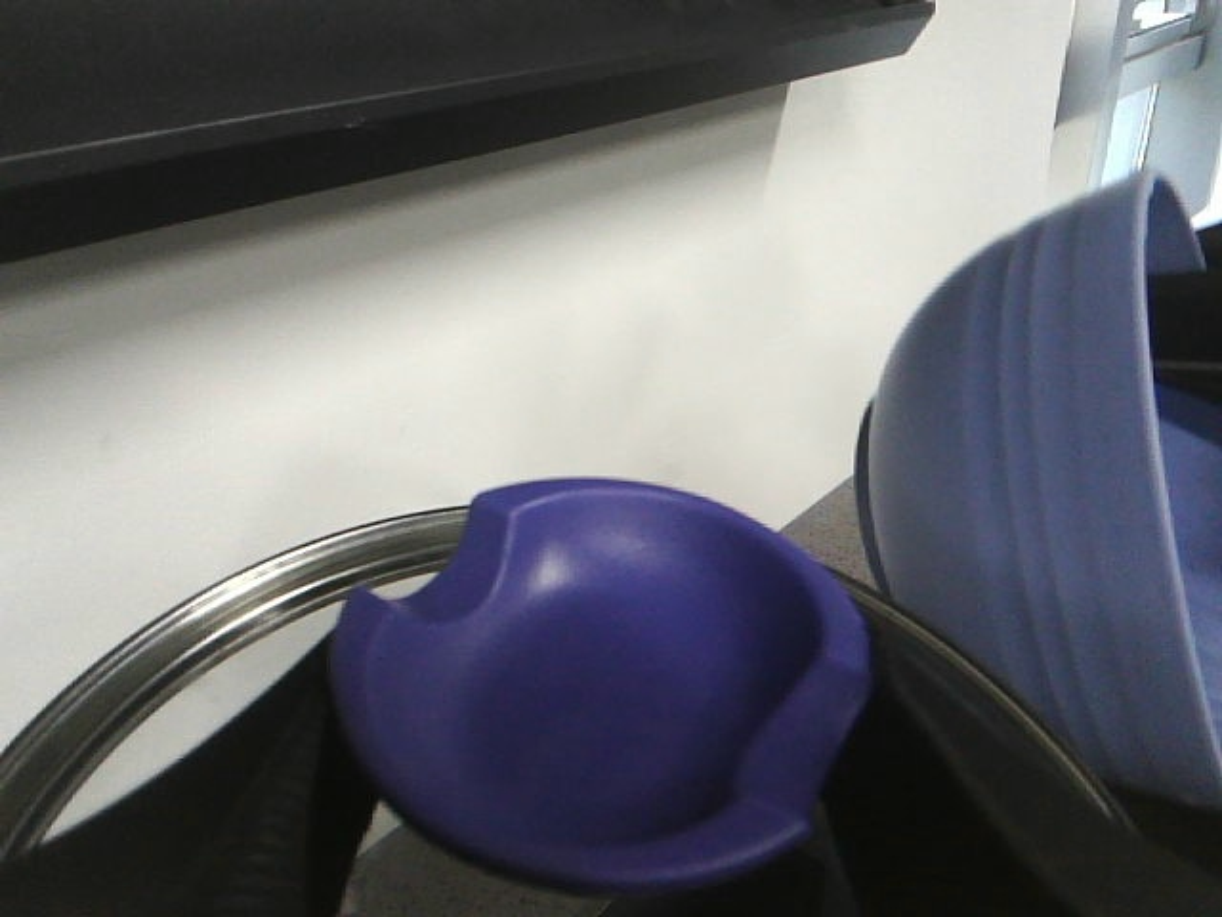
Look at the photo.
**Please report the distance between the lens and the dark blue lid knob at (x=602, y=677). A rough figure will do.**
Approximately 11 cm.

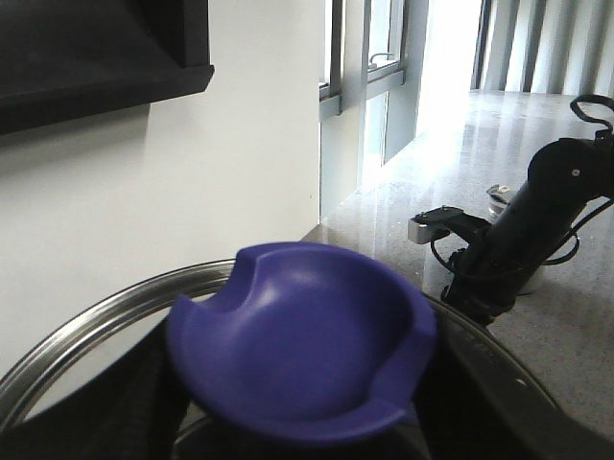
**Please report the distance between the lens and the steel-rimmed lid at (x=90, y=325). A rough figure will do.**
Approximately 17 cm.

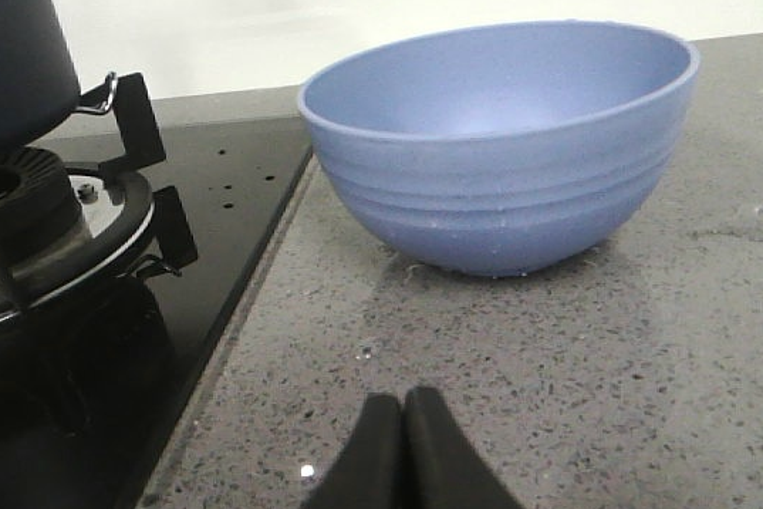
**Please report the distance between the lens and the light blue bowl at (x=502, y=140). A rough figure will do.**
Approximately 20 cm.

